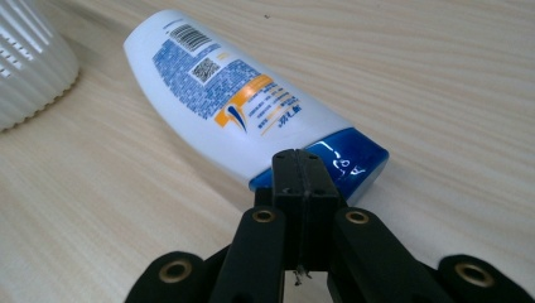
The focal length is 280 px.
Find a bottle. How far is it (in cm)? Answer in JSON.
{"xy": [240, 107], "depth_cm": 12.7}
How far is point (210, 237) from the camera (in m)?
0.13
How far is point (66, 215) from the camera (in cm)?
14.9
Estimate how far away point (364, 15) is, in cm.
20.4
